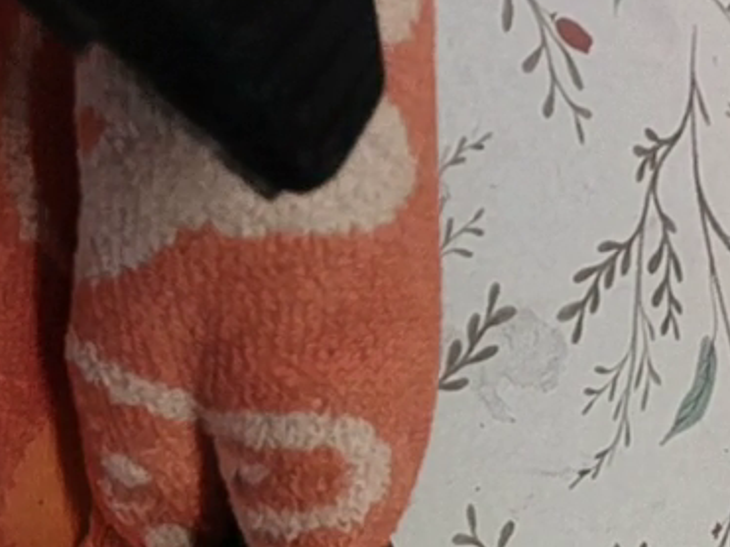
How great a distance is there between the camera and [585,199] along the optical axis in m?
0.141

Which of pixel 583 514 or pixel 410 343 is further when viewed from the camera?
pixel 583 514

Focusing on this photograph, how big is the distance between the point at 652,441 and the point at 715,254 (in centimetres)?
4.9

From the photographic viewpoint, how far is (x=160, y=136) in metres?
0.064

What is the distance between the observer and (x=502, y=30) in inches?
5.32

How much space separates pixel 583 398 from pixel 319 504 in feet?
0.276

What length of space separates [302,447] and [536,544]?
0.086m

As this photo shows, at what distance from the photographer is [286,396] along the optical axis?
71 millimetres

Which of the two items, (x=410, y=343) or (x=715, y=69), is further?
(x=715, y=69)

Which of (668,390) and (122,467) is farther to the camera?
(668,390)

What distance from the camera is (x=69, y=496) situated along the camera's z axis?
9.3 cm

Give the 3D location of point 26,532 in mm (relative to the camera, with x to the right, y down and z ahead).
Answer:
(-50, 41, 88)

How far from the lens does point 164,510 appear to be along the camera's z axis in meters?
0.082

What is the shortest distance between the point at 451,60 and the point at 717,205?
0.264 ft

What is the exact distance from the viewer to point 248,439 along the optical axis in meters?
0.073

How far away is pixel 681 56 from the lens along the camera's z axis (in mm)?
153

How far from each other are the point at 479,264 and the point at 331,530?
71 mm

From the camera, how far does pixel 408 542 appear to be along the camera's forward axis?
126mm

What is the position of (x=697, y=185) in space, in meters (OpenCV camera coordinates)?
(0.083, -0.020, 0.153)

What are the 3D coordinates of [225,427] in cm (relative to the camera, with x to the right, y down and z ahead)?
(-1.6, 1.8, 7.4)

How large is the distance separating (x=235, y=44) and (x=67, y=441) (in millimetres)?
80
